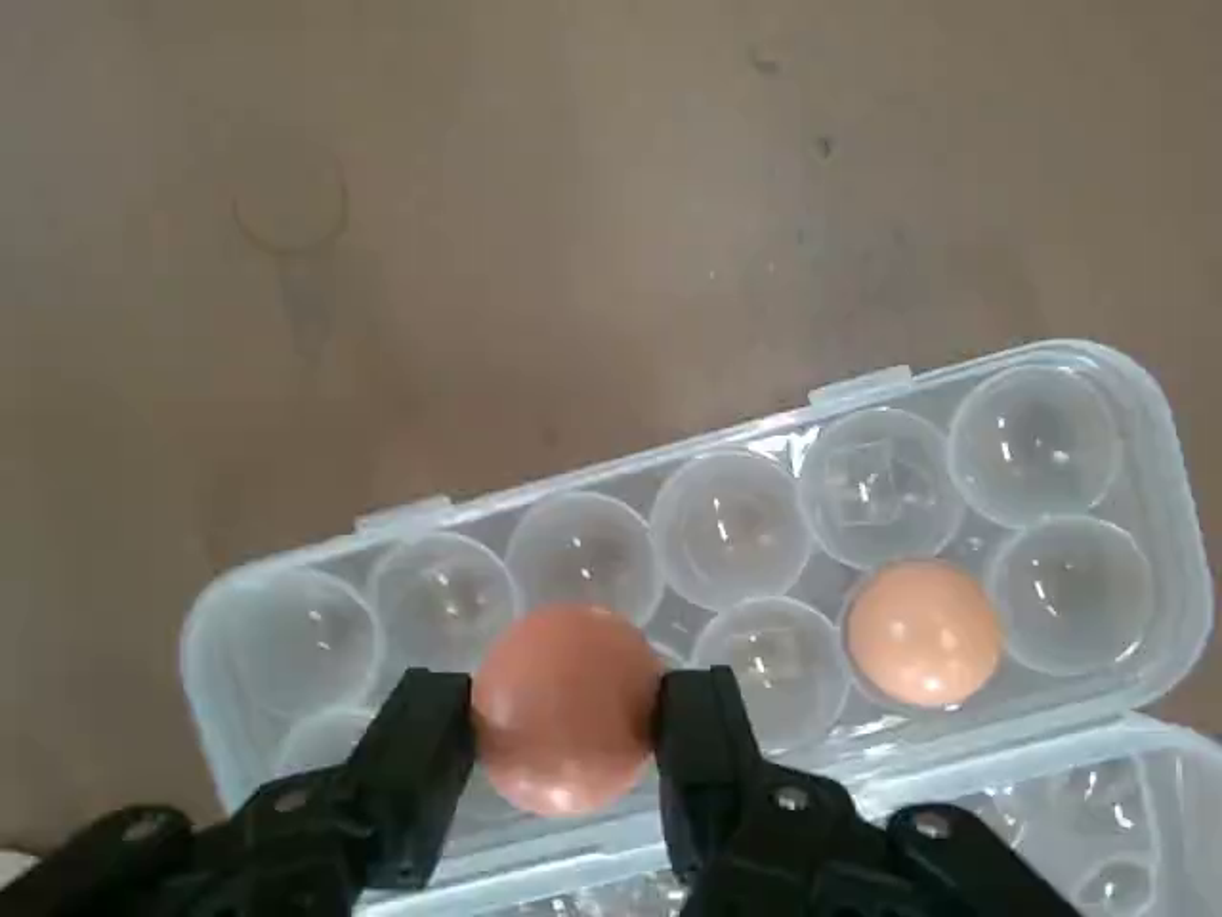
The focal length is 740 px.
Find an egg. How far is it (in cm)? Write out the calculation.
Position in the image: (566, 682)
Edge pixels: (548, 813), (577, 603)
Apparent size = sqrt((577 - 548)^2 + (813 - 603)^2) = 212 px
Physical size ≈ 3.6 cm
Depth = focal length * physical size / apparent size = 740 * 3.6 / 212 = 12.6 cm
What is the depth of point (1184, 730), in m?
0.221
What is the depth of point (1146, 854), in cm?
24.5
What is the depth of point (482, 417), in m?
0.259
